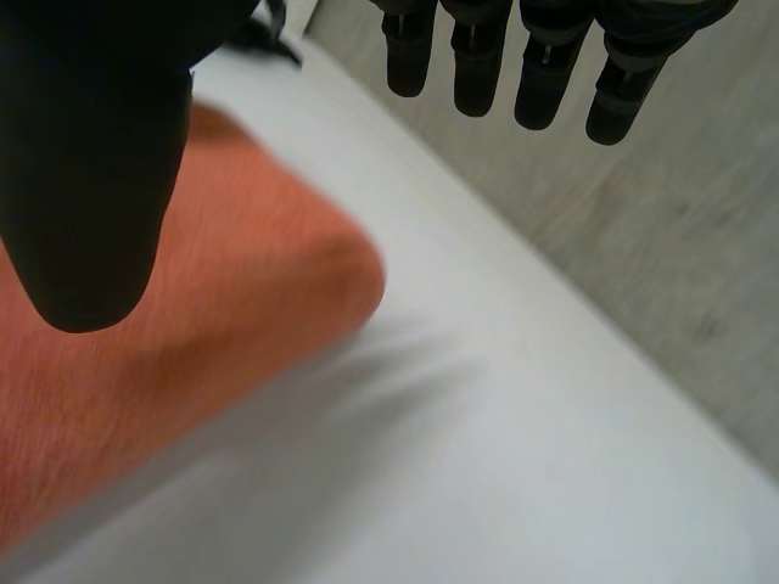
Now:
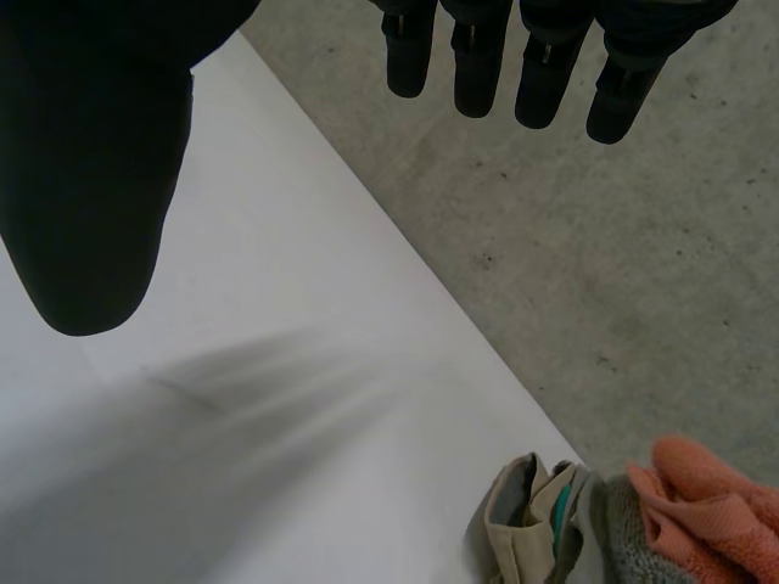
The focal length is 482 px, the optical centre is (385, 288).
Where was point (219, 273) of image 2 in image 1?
[440, 465]
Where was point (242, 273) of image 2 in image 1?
[463, 452]
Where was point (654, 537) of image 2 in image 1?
out of view
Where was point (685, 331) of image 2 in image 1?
out of view
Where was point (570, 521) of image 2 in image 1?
out of view
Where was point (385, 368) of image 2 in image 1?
[651, 546]
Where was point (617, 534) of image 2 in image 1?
out of view
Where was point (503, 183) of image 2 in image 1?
[723, 229]
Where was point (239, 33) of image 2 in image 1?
[370, 95]
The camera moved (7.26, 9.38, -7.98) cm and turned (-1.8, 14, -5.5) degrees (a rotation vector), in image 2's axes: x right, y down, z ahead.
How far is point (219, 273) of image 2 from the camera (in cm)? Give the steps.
In image 1: (440, 465)
Lens distortion: small
Without the rotation = (440, 465) rotated by (1.8, -14, 5.5) degrees = (305, 448)
Shift in y = 448 - 273 = 175 px
Pixels from centre = 448 - 288 = 160 px
Depth = (focal length * move down - pixels from centre * move ahead) / shift = (482 * 9.38 - 160 * (-7.98)) / 175 = (4521.16 - (-1276.8)) / 175 = 5797.96 / 175 = 33.1 cm
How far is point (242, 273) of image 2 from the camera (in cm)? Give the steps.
In image 1: (463, 452)
Lens distortion: small
Without the rotation = (463, 452) rotated by (1.8, -14, 5.5) degrees = (329, 435)
Shift in y = 435 - 273 = 162 px
Pixels from centre = 435 - 288 = 147 px
Depth = (focal length * move down - pixels from centre * move ahead) / shift = (482 * 9.38 - 147 * (-7.98)) / 162 = (4521.16 - (-1173.06)) / 162 = 5694.22 / 162 = 35.1 cm
